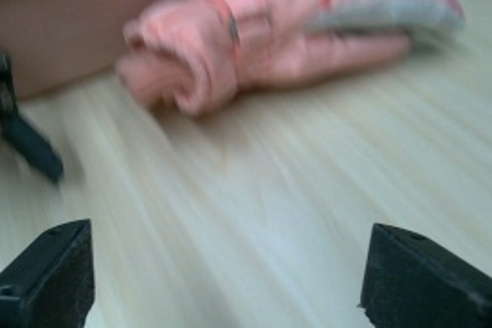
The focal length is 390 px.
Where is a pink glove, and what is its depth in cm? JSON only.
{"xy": [213, 49], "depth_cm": 19.9}
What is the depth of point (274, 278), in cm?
18.0
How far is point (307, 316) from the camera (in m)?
0.168
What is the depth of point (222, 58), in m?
0.203
